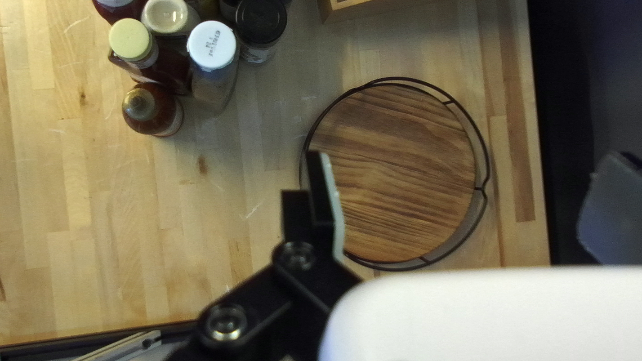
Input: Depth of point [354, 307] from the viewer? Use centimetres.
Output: approximately 7.8 centimetres
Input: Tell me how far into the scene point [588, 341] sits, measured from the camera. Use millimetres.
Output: approximately 74 millimetres
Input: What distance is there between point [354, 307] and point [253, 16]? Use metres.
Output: approximately 0.453 metres
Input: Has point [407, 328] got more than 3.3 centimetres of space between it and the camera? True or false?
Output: true
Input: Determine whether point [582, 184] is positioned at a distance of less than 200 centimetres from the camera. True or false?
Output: true
